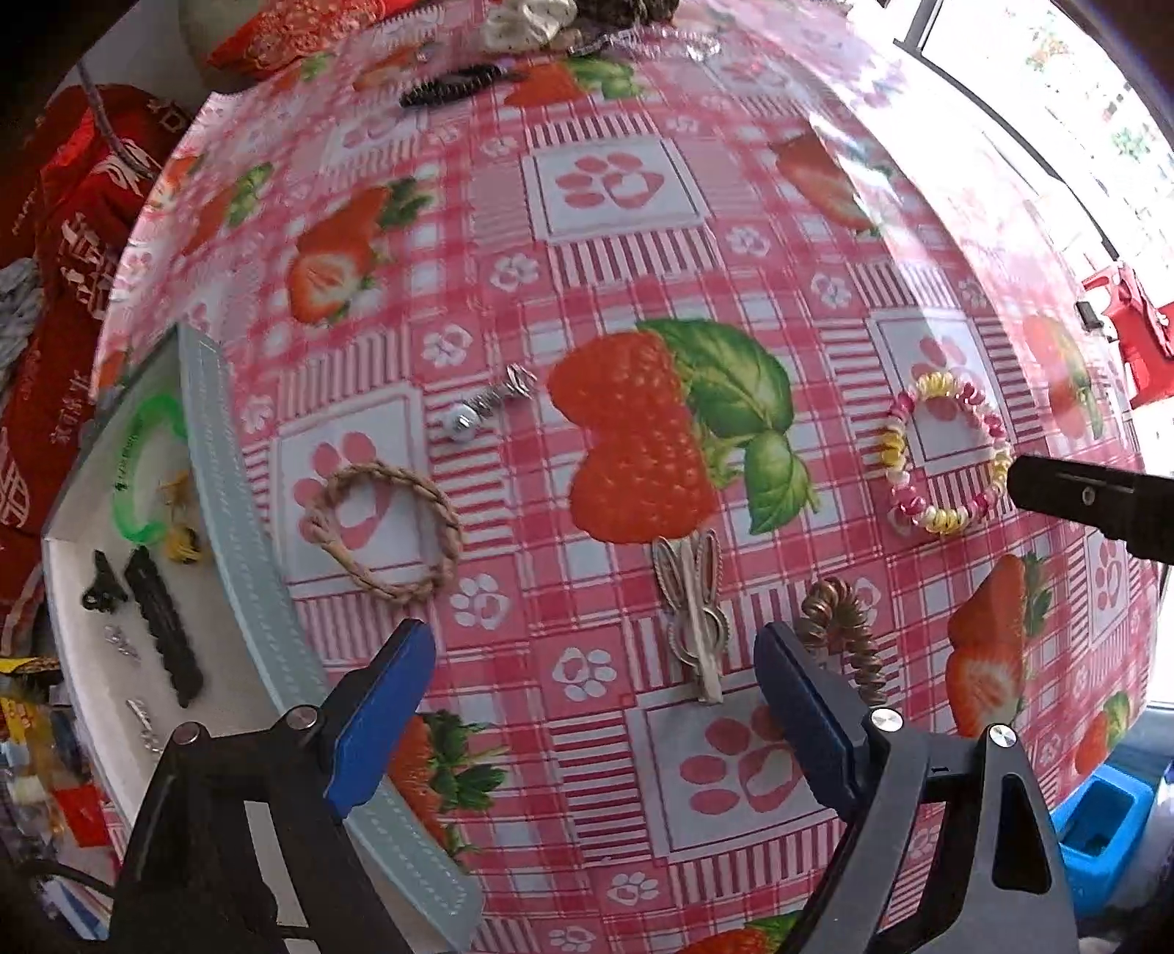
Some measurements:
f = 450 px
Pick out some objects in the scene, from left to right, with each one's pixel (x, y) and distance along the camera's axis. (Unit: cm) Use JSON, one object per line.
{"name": "brown braided bracelet", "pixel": [321, 521], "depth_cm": 14.8}
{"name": "silver hair clip", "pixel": [462, 421], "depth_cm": 14.7}
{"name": "silver hair clip", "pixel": [687, 574], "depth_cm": 13.9}
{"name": "brown spiral hair tie", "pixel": [831, 607], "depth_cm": 12.8}
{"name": "pink yellow beaded bracelet", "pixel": [941, 522], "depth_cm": 13.3}

